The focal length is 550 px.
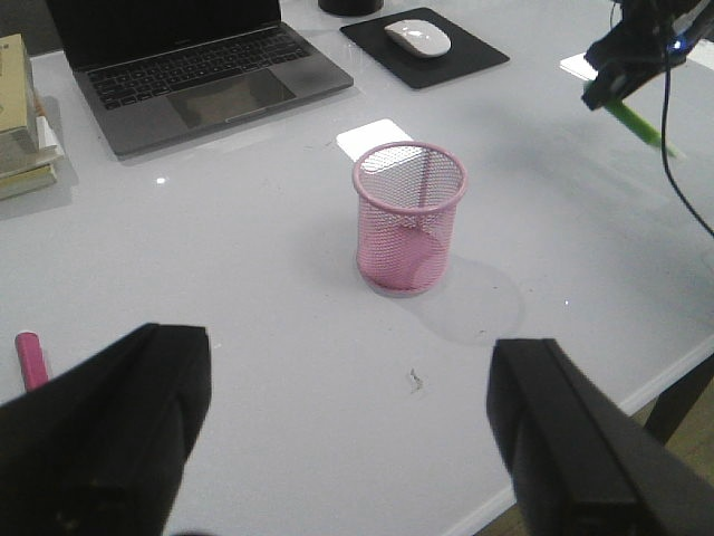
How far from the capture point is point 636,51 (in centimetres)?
49.9

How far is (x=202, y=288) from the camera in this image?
1.540 ft

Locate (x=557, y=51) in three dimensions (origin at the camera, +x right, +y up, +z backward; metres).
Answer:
(0.281, 0.269, -0.776)

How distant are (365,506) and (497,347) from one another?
28.1 cm

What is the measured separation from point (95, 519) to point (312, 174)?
1.710 ft

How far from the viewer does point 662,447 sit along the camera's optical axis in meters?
0.077

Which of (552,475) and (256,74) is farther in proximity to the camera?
(256,74)

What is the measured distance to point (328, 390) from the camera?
0.402 meters

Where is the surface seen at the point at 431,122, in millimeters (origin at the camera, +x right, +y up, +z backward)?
(87, 144, -652)

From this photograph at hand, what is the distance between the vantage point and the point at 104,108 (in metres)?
0.650

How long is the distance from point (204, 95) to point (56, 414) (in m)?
0.648

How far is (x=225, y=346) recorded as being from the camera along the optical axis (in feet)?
1.404

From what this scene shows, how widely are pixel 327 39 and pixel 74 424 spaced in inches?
31.40

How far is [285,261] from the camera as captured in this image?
49.1cm

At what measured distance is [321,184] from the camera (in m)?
0.569

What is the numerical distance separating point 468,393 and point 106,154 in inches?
18.04

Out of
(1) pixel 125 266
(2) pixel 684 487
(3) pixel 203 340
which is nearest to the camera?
(2) pixel 684 487

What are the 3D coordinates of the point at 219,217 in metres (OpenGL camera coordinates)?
(-0.135, 0.025, -0.533)

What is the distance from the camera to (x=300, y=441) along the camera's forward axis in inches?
14.78

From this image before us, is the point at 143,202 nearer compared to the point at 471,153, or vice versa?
the point at 143,202

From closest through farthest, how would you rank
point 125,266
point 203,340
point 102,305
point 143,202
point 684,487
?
1. point 684,487
2. point 203,340
3. point 102,305
4. point 125,266
5. point 143,202

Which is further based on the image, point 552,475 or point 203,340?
point 203,340

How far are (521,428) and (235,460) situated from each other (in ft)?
1.041
